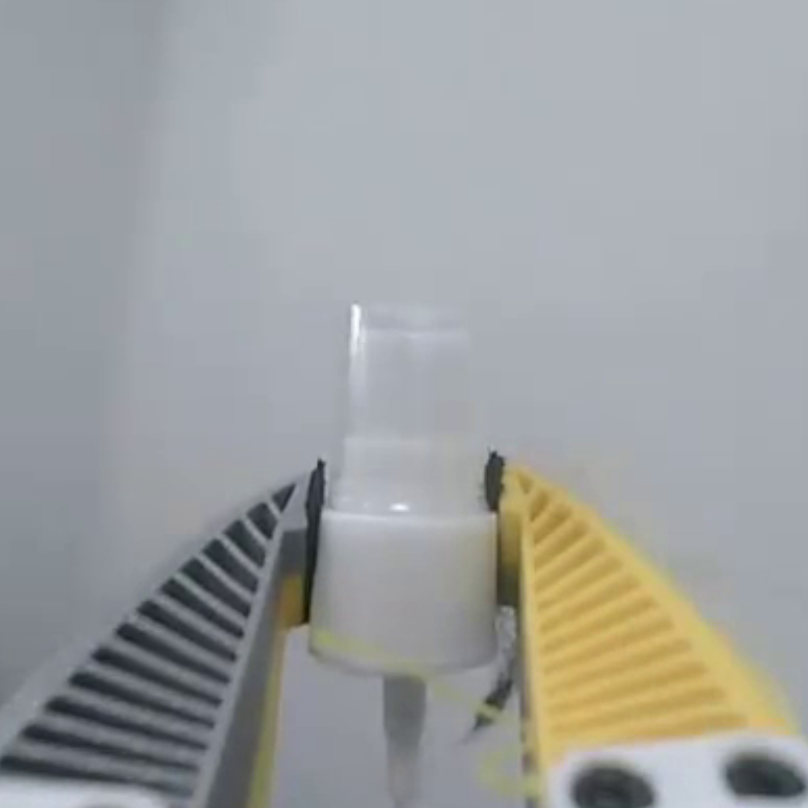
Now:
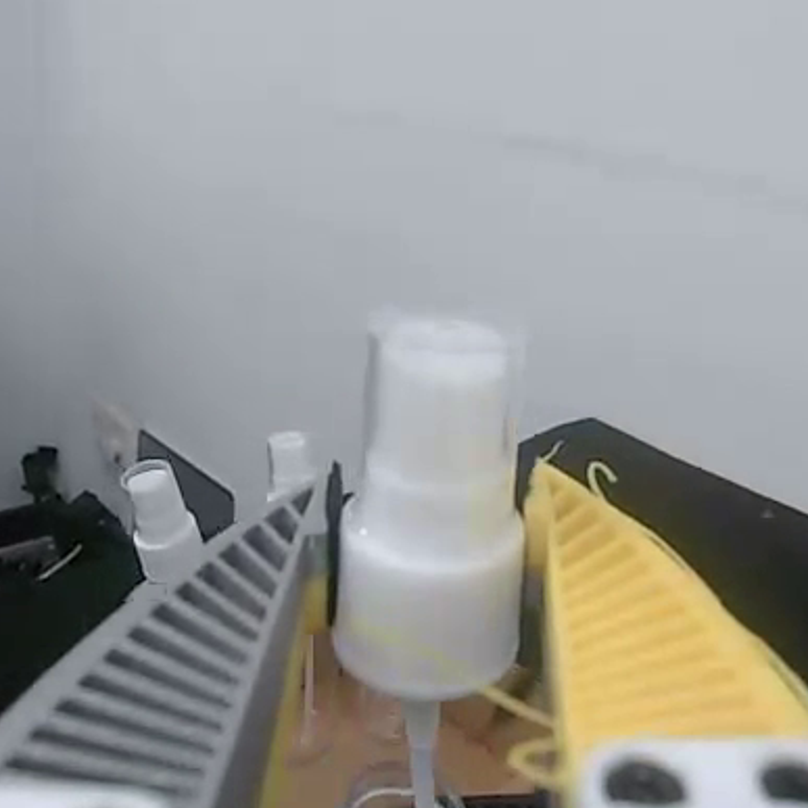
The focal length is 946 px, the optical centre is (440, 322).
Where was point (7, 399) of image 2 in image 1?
out of view
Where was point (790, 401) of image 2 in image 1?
out of view
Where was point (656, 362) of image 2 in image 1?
out of view
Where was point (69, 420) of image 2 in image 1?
out of view
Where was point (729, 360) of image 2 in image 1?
out of view
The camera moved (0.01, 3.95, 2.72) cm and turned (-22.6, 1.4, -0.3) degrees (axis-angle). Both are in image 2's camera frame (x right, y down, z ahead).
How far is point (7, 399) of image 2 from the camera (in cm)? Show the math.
Match in image 1: out of view, so can't triangulate
Estimated depth ~ 100.8 cm
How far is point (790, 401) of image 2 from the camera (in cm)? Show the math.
Match in image 1: out of view, so can't triangulate
Estimated depth ~ 47.5 cm
